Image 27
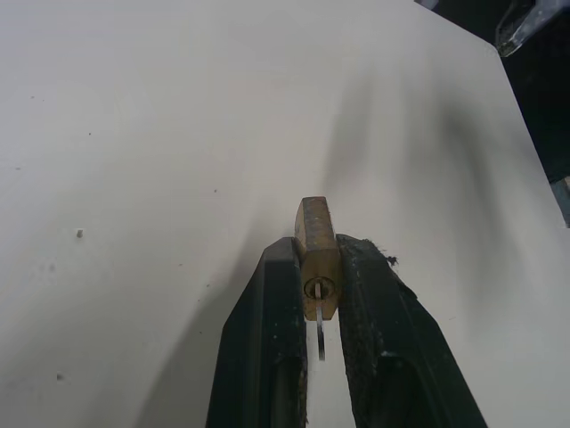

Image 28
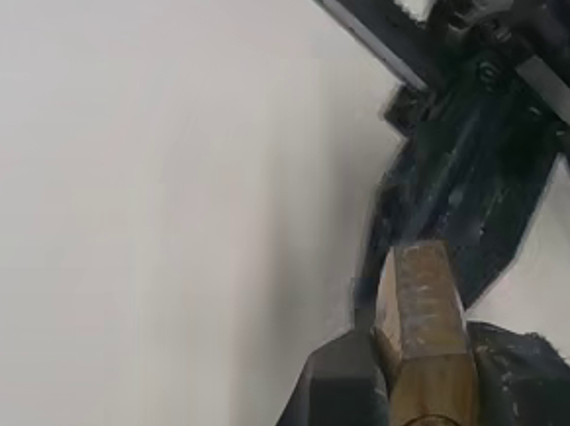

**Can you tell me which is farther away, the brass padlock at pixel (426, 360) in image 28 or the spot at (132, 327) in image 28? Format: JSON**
{"value": "spot at (132, 327) in image 28"}

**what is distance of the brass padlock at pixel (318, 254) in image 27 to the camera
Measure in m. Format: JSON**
{"value_m": 0.085}

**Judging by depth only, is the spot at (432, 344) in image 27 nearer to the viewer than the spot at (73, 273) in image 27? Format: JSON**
{"value": true}

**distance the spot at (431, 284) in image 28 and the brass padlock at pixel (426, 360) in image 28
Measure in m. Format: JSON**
{"value_m": 0.018}

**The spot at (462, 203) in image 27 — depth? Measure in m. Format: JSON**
{"value_m": 0.226}

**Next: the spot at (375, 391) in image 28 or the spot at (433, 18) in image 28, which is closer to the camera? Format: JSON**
{"value": "spot at (375, 391) in image 28"}

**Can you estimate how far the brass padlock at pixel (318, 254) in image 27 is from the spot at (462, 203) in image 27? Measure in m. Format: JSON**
{"value_m": 0.178}

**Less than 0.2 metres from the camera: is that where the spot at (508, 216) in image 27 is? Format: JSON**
{"value": false}

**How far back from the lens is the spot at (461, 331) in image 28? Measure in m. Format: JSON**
{"value_m": 0.088}

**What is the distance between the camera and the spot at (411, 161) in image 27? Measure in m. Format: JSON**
{"value_m": 0.230}

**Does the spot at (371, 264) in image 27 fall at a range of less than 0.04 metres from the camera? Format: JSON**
{"value": false}

